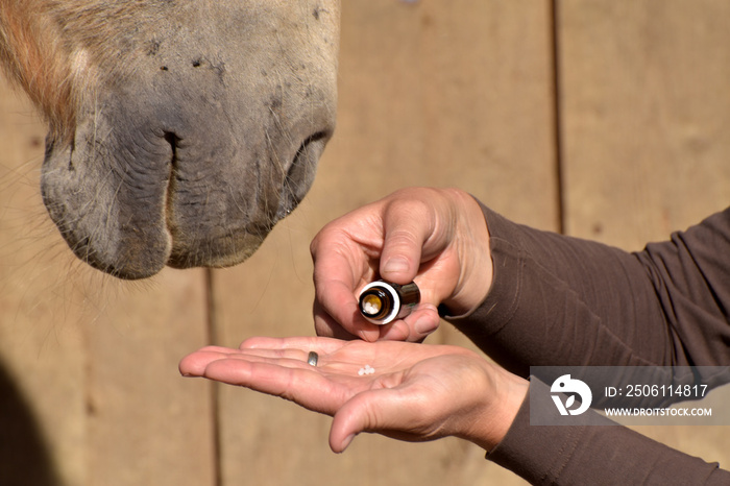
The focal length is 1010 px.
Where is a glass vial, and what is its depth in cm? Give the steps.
Pixel: (388, 300)
Endpoints: (360, 307), (419, 294)
Size in pixels = √((419 − 360)² + (307 − 294)²) = 60 px
Actual size ≈ 3.1 cm
Distance from the camera = focal length × actual size / size in pixels = 1010 × 3.1 / 60 = 52.2 cm
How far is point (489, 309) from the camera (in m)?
0.587
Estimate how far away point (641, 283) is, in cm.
65.2
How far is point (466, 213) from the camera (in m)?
0.597
